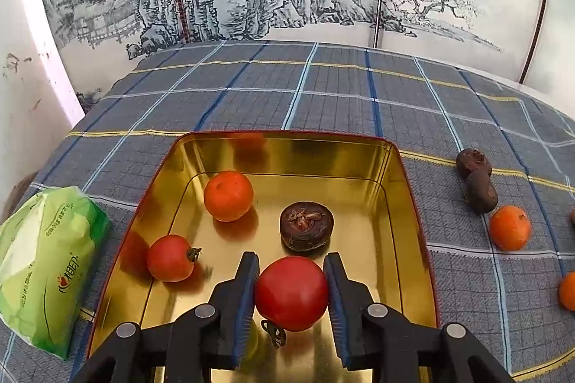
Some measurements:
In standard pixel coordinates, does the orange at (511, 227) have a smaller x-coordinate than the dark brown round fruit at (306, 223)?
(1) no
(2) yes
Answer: (1)
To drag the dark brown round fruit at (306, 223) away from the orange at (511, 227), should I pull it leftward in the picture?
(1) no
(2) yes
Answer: (2)
